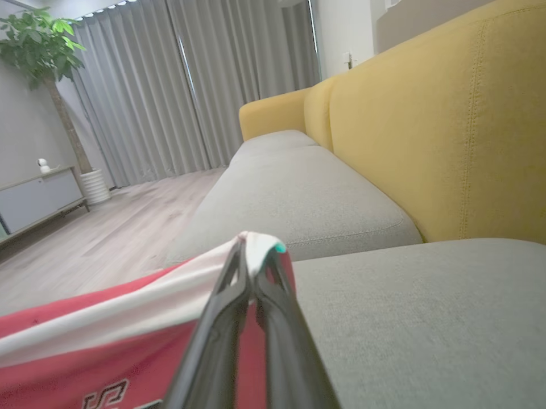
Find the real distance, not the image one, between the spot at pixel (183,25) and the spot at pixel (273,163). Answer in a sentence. The segment joining the spot at pixel (183,25) and the spot at pixel (273,163) has a length of 3.00 m.
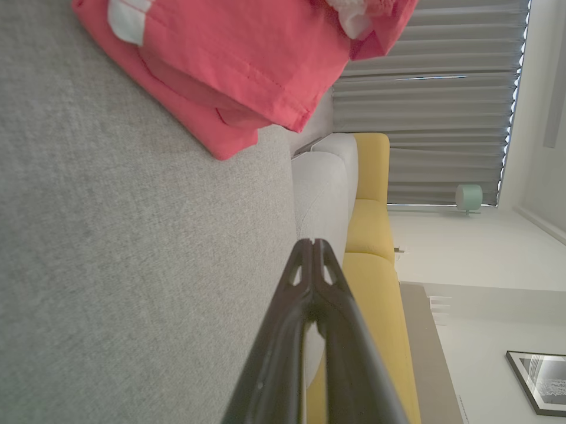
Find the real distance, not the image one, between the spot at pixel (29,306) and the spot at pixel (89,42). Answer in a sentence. The segment joining the spot at pixel (29,306) and the spot at pixel (89,42) has a length of 0.10 m.
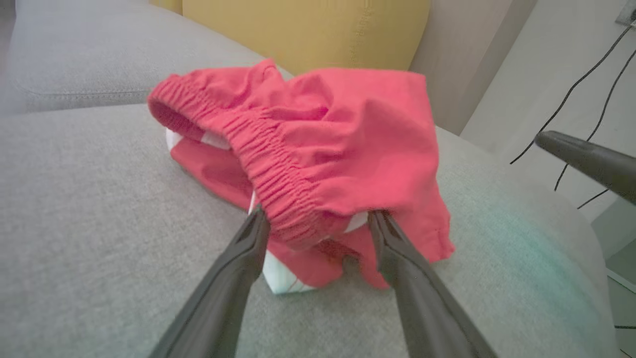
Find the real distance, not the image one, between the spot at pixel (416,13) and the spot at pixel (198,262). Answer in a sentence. The segment joining the spot at pixel (416,13) and the spot at pixel (198,262) has a length of 0.80 m.
